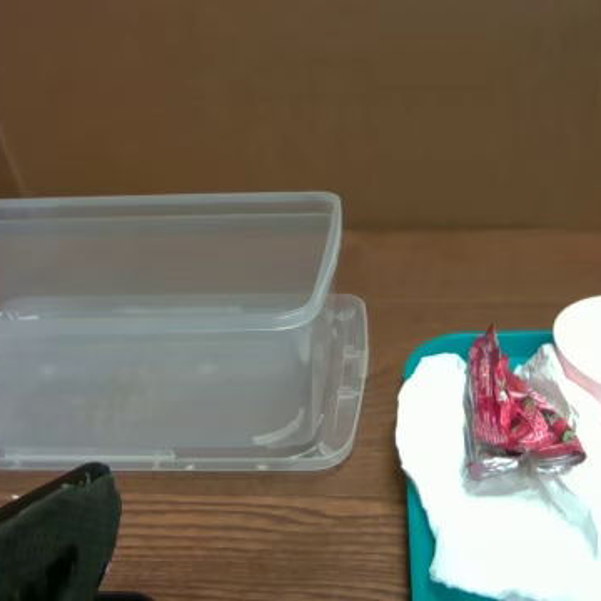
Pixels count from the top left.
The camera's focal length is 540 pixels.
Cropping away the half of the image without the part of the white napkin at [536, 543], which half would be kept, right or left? Right.
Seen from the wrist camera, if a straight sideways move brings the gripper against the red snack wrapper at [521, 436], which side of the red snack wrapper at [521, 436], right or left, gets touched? Left.
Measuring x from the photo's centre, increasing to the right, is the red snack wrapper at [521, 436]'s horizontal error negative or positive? Positive.
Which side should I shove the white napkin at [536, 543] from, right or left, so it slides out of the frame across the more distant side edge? Right.
